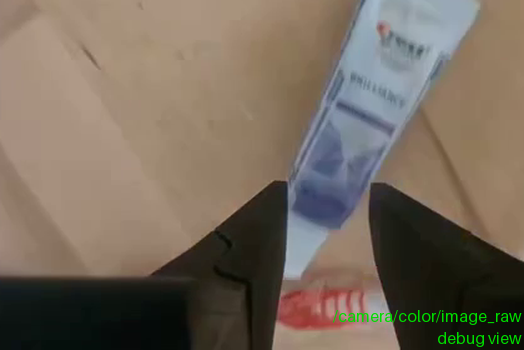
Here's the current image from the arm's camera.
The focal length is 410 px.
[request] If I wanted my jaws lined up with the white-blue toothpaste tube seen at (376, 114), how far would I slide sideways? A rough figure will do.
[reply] 12 mm to the right or so.
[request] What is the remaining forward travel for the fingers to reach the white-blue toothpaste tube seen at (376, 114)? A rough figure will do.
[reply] 12 mm forward.
